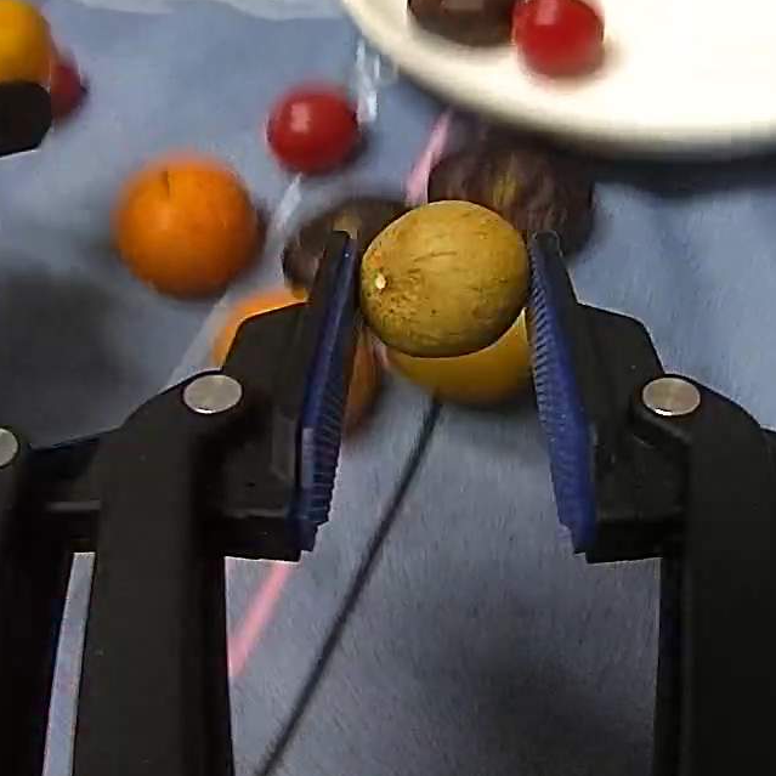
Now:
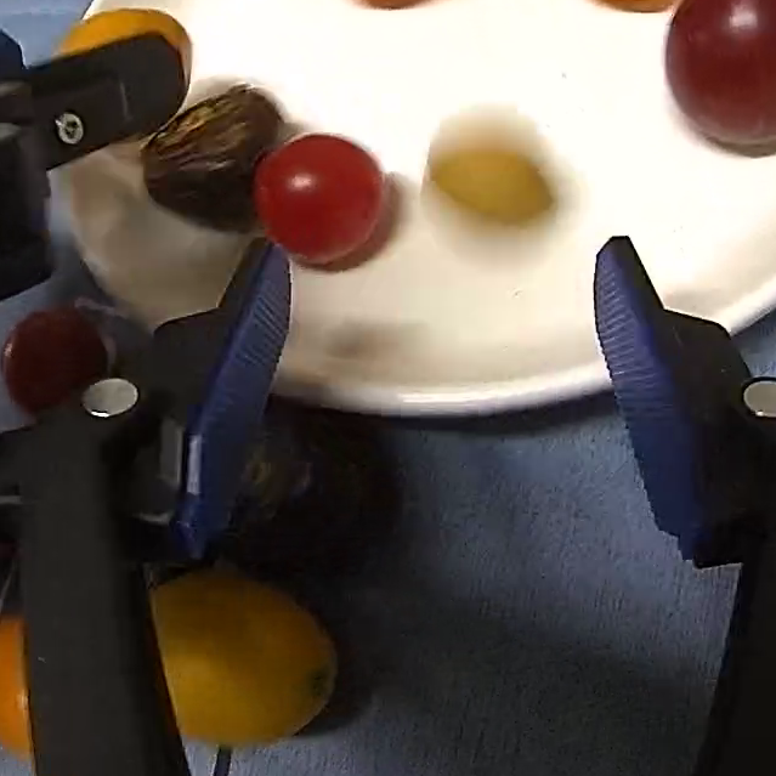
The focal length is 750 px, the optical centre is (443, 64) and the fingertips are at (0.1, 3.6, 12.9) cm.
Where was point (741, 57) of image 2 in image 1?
out of view
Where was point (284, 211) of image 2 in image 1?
[535, 31]
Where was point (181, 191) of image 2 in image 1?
[443, 18]
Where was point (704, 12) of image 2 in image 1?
out of view
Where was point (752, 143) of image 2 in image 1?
out of view
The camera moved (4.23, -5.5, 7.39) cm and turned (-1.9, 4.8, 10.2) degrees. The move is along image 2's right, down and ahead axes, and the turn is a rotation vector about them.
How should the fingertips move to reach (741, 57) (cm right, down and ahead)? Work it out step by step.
Match in image 1: out of view, so can't triangulate
Estimated depth ≈ 15.2 cm
Right of the camera ≈ 6.4 cm
Down from the camera ≈ -0.2 cm
From the fingertips = (right, down, depth) - fingertips = (6.4, -0.2, 15.2) - (0.1, 3.6, 12.9) = (6.3, -3.8, 2.3) cm
Between the fingers? no
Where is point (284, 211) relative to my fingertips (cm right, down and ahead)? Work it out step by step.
Match in image 1: (535, 31)
Lens distortion: small
Corrected for the turn = (535, 31) rotated by (1.9, -4.8, -10.2) degrees = (463, -4)
Shift in y = -4 - 211 = -215 px
Pixels from centre = -4 - 64 = -68 px
Depth = (focal length · move down - pixels from centre · move ahead) / shift = (750 · (-5.5) - (-68) · 7.39) / (-215) = (-4125 - (-502.52)) / (-215) = -3622.48 / (-215) = 16.8 cm
Right of the camera ≈ -3.7 cm
Down from the camera ≈ 3.4 cm
From the fingertips = (right, down, depth) - fingertips = (-3.7, 3.4, 16.8) - (0.1, 3.6, 12.9) = (-3.8, -0.2, 3.9) cm
Between the fingers? no
